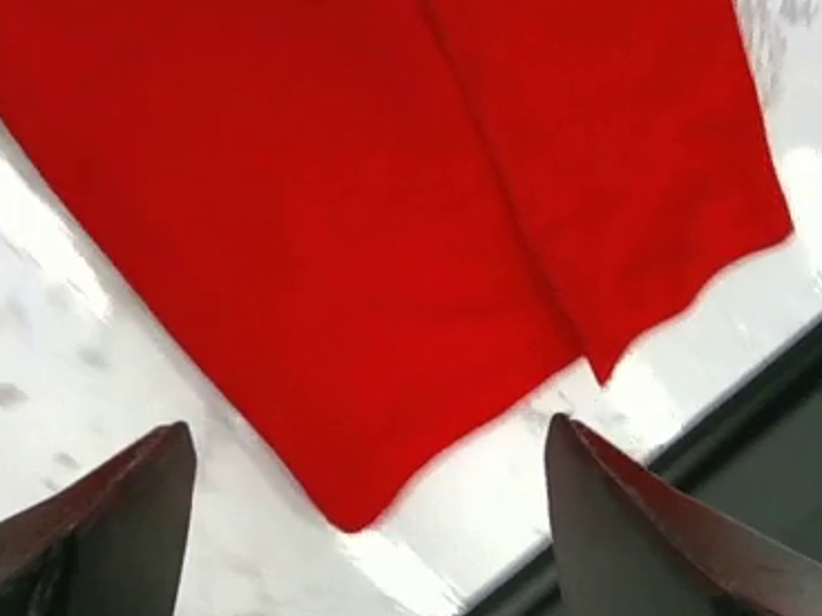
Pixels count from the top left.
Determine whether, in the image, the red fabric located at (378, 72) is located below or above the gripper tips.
above

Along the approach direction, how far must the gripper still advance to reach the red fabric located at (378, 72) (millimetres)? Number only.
174

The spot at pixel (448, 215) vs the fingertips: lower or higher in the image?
higher

